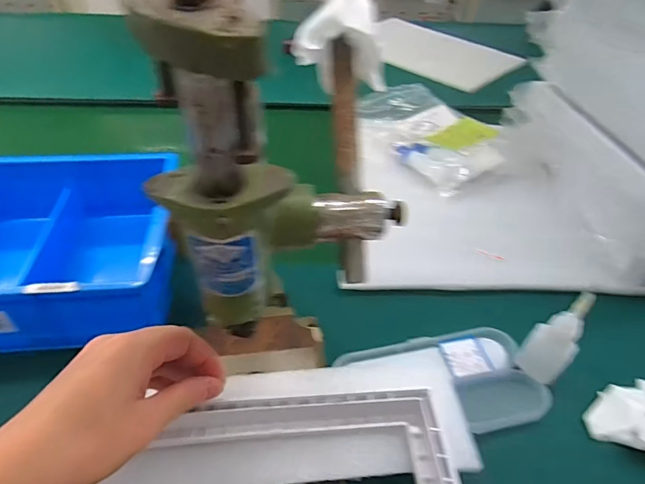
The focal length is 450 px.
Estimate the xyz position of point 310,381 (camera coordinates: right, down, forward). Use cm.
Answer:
(-0.9, 11.0, 35.0)

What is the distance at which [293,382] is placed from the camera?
349 mm

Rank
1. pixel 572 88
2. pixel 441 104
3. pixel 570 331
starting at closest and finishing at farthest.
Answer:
pixel 570 331 → pixel 572 88 → pixel 441 104

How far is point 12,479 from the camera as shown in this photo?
208mm

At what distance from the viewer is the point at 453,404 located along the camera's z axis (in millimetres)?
362

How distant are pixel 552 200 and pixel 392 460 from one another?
0.390 m

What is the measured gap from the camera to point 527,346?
1.309 ft

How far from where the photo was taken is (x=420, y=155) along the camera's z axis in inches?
24.28

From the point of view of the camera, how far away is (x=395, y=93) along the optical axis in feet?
2.477

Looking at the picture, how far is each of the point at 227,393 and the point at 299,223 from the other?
152 mm

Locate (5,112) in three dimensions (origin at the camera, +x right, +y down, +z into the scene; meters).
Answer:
(-0.562, -0.230, 0.788)

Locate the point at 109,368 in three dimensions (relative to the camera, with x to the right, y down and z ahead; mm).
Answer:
(-119, 71, 248)

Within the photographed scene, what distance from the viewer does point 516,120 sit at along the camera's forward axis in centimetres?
66.2

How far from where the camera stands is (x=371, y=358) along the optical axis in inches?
16.03

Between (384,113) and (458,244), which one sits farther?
(384,113)

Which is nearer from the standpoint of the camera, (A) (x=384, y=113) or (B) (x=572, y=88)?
(B) (x=572, y=88)

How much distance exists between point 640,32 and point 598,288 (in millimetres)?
258

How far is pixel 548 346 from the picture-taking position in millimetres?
381

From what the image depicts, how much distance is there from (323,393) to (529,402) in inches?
7.40

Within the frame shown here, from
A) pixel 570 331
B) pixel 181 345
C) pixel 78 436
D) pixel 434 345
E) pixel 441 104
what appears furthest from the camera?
pixel 441 104

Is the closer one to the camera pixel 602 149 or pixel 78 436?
pixel 78 436

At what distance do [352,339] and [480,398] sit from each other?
5.08 inches
